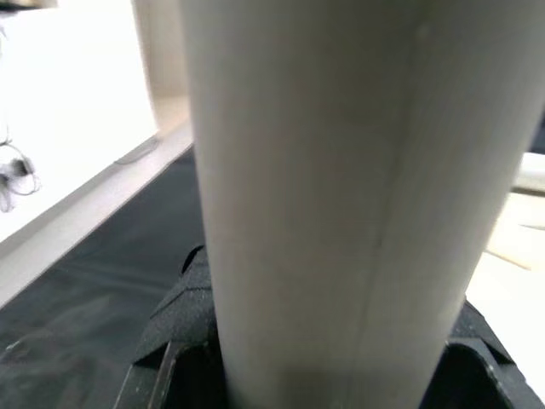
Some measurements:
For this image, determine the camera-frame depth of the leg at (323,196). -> It's roughly 4.3 cm from the lens.
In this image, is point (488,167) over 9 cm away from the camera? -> no
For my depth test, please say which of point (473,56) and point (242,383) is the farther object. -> The farther one is point (242,383).
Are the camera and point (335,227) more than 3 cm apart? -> yes
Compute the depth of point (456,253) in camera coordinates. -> About 4.7 cm.
